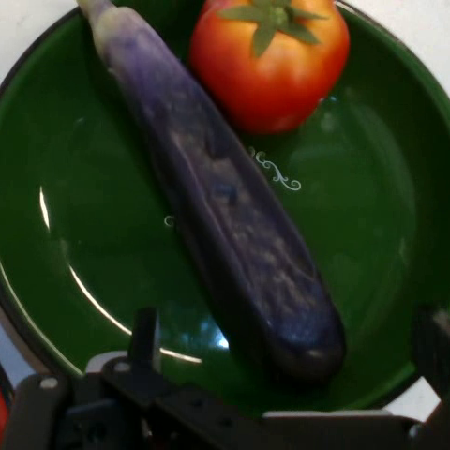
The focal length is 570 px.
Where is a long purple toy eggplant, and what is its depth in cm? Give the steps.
Position in the image: (234, 216)
Edge pixels: (170, 205), (255, 165)
Size in pixels = sqrt((255 - 170)**2 + (205 - 165)**2) = 94 px
Real size ~ 4.2 cm
Distance = focal length * real size / size in pixels = 570 * 4.2 / 94 = 25.5 cm
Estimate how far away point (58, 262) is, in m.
0.257
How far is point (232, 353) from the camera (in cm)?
25.2
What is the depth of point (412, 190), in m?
0.282
